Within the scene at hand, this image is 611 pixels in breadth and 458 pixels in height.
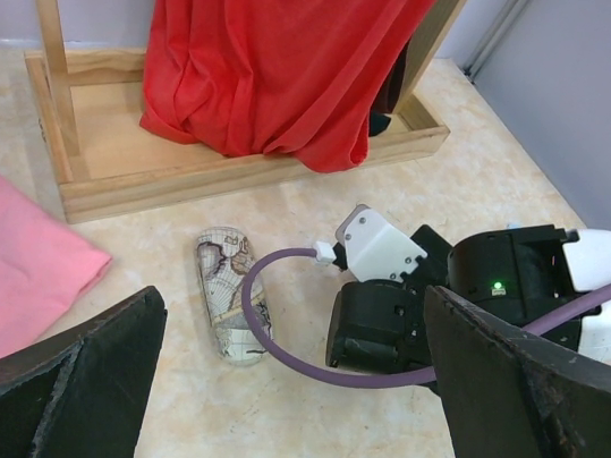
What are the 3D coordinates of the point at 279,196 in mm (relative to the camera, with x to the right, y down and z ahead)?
(-35, -43, 598)

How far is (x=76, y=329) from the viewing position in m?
0.105

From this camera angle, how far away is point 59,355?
0.086 meters

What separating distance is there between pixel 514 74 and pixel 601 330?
33.28 inches

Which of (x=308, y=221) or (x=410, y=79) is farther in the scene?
(x=410, y=79)

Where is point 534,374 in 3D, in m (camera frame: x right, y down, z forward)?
(0.042, 0.027, 0.082)

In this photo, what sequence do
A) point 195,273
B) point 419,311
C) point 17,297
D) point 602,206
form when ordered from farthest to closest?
1. point 602,206
2. point 195,273
3. point 17,297
4. point 419,311

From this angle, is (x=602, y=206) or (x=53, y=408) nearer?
(x=53, y=408)

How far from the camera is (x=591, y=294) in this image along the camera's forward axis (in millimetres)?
228

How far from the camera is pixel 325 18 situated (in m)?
0.436

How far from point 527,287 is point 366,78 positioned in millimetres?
257

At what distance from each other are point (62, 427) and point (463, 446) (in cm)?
9.6

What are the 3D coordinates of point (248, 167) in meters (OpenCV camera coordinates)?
(-0.070, -0.076, 0.547)

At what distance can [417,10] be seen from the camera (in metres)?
0.364

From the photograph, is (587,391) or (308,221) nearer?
(587,391)

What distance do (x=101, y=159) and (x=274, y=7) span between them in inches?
10.76

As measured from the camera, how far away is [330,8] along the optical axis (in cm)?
42.9

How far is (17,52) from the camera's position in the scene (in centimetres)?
60.5

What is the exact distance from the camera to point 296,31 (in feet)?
1.570

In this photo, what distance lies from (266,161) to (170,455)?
1.118 ft

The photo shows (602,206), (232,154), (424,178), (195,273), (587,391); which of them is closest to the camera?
(587,391)

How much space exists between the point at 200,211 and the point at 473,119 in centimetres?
58.2

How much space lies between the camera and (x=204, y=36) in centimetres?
56.6
